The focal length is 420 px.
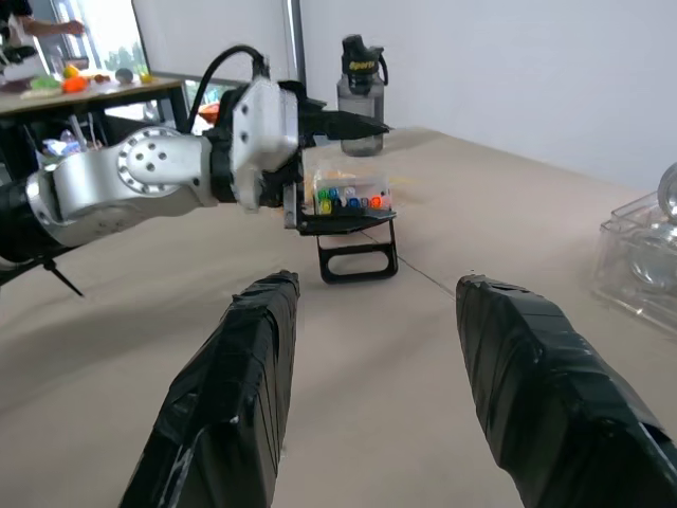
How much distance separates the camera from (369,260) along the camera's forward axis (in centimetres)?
42.2

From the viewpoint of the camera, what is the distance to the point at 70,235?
11.96 inches

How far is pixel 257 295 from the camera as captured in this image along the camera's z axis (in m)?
0.082

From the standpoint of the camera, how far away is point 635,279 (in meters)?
0.335

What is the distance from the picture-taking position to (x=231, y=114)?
296mm

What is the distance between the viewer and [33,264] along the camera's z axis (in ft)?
1.071

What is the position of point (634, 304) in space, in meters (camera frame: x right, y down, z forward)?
(0.250, 0.042, 0.342)

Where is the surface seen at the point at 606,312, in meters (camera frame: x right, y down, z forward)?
(0.229, 0.049, 0.345)

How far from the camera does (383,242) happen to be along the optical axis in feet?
1.401

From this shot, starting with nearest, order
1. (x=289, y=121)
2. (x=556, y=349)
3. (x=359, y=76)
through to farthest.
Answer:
(x=556, y=349) → (x=289, y=121) → (x=359, y=76)

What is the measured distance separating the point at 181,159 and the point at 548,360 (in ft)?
0.945

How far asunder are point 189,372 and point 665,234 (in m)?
0.364

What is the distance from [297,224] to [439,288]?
15.0 centimetres

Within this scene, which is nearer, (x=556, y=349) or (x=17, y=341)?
(x=556, y=349)

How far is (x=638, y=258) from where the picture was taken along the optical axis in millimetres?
325

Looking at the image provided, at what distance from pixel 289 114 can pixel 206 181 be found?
79 millimetres
